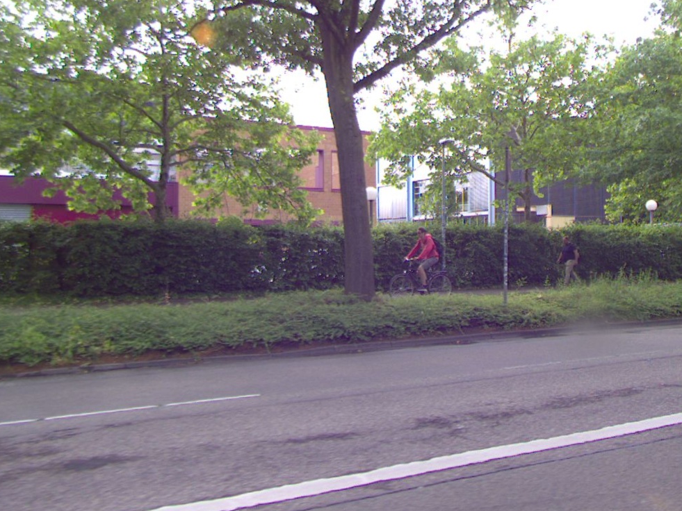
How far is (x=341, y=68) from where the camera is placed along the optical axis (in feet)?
40.2

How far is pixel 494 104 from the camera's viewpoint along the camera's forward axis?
2212 cm

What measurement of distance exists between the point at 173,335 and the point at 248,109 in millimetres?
13486

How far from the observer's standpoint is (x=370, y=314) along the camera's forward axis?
1128 cm

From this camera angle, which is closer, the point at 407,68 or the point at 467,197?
the point at 407,68

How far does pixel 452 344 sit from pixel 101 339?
4.86 m

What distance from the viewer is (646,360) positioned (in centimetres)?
774

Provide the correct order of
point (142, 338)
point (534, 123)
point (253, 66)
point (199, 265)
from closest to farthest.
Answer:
point (142, 338) < point (199, 265) < point (253, 66) < point (534, 123)

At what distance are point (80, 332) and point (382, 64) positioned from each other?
726 cm

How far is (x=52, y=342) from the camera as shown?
30.7 ft

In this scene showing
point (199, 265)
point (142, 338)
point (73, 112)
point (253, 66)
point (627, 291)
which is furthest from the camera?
point (253, 66)

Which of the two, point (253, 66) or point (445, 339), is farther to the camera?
point (253, 66)

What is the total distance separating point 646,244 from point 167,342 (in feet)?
70.5

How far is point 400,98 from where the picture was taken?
81.2ft

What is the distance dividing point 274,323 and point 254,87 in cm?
1428

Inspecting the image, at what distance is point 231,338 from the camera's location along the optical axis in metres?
10.3

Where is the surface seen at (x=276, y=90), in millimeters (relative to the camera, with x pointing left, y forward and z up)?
(1969, 21395, 4929)

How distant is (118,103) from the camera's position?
66.5 ft

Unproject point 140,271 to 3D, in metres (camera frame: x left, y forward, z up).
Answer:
(5.13, 18.39, -0.39)

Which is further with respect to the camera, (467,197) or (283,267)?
(467,197)

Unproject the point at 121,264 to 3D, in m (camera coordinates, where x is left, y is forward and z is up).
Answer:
(5.57, 18.21, -0.20)

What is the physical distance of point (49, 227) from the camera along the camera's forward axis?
17987 millimetres

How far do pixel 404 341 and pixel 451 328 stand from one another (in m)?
1.56
